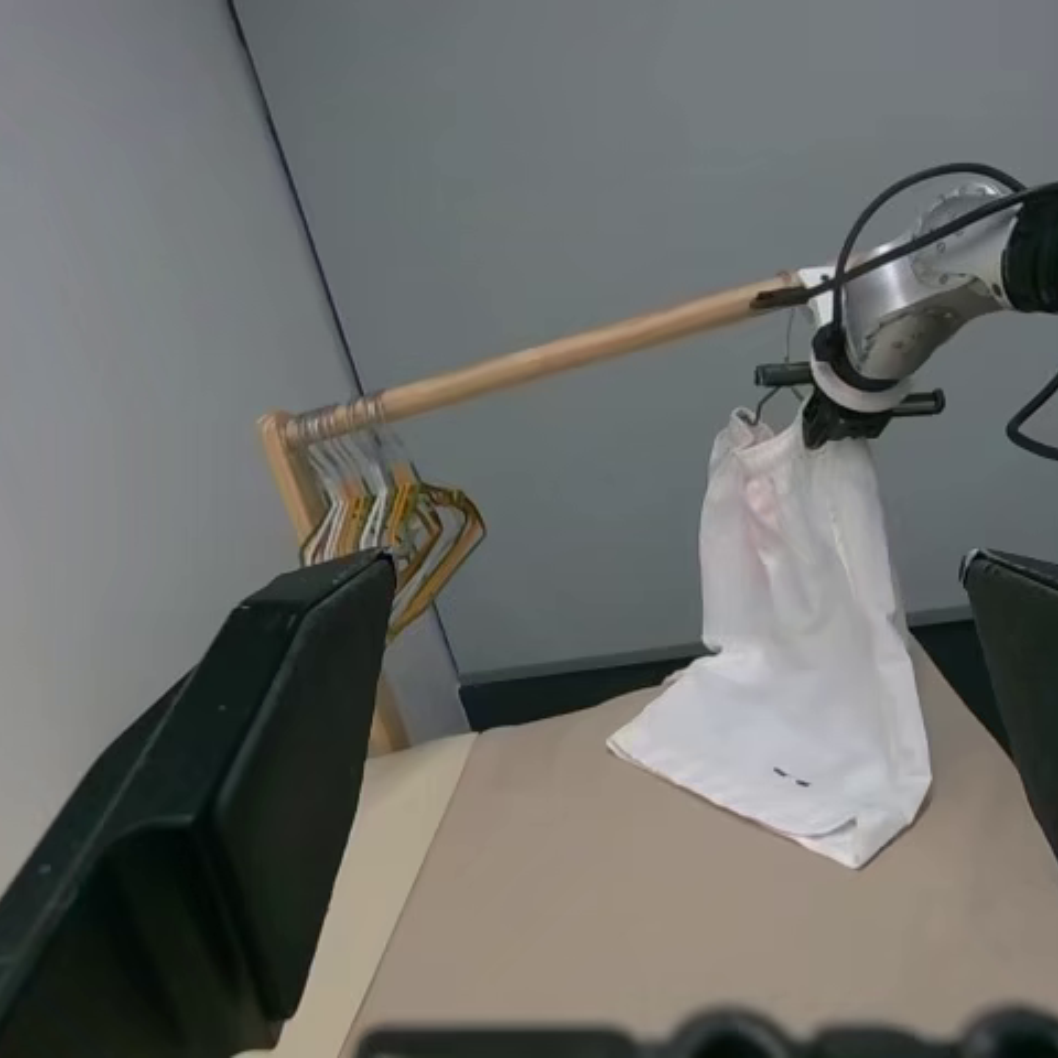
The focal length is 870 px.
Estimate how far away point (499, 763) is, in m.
0.717
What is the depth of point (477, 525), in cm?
91.3
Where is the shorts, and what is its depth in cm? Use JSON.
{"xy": [805, 638], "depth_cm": 66.6}
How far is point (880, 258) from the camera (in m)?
0.485
